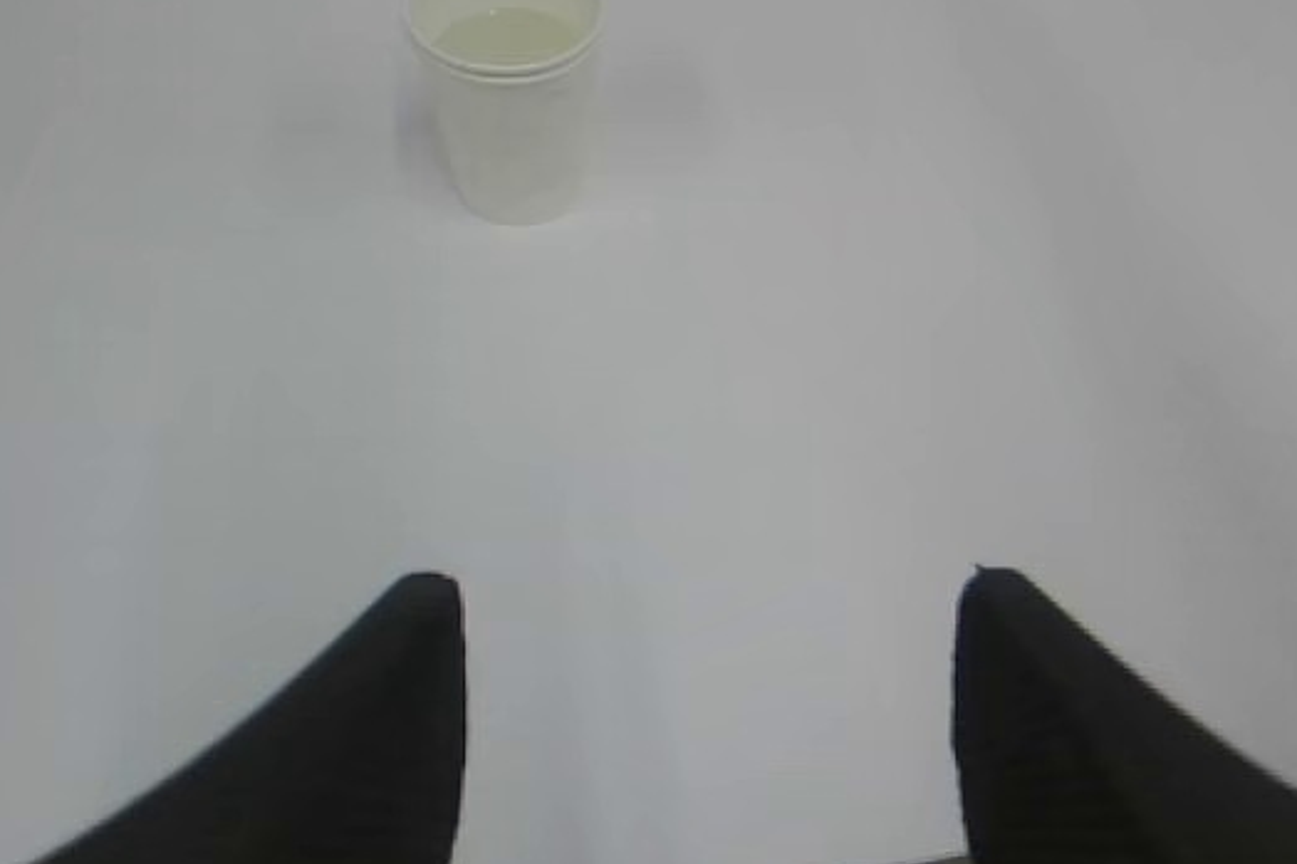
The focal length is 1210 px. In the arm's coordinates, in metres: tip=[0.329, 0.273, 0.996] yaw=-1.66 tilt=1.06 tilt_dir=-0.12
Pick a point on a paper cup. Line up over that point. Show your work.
Paper cup: pixel (508, 120)
Spot straight below the gripper: below the picture
Gap right in the picture ≈ -0.057 m
Gap up in the picture ≈ 0.282 m
Picture right, in the arm's axes = (cos(yaw), sin(yaw)) = (cos(-1.66), sin(-1.66)) = (-0.089, -0.996)
Picture up, in the arm's axes = (-sin(yaw), cos(yaw)) = (0.996, -0.089)
Move = gap right × picture right + gap up × picture up = -0.057 × (-0.089, -0.996) + 0.282 × (0.996, -0.089) = (0.286, 0.032) m
Target = tip + move = (0.329, 0.273) + (0.286, 0.032) = (0.615, 0.305) m
Distance to move = √(0.286² + 0.032²) = 0.288 m
Lined up to begin with (within 0.02 m)? 0.288 ≥ 0.02, so no
